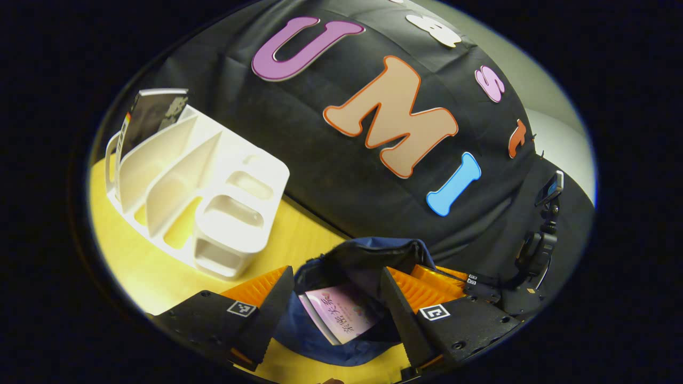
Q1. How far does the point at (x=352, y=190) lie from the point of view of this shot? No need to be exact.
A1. 528 millimeters

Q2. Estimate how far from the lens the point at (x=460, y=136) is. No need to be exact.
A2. 429 millimeters

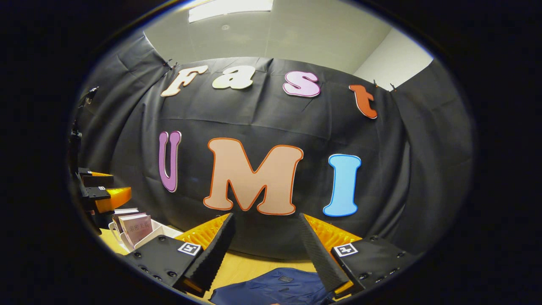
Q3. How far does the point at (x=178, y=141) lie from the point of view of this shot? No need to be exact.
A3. 456 millimeters

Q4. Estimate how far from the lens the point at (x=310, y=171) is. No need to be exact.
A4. 488 millimeters

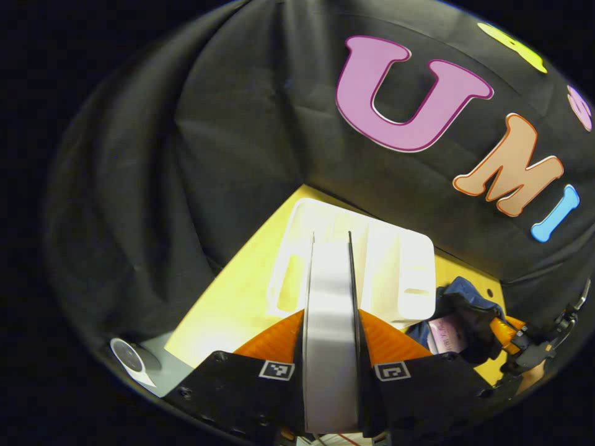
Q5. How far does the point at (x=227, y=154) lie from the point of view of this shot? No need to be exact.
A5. 503 millimeters

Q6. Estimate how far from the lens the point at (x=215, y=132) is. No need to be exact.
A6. 437 millimeters

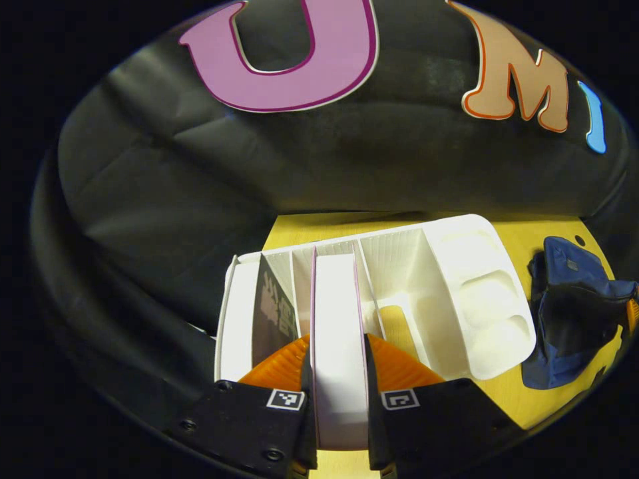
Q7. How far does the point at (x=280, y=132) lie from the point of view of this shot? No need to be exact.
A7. 280 millimeters

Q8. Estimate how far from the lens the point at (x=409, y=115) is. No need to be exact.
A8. 222 millimeters

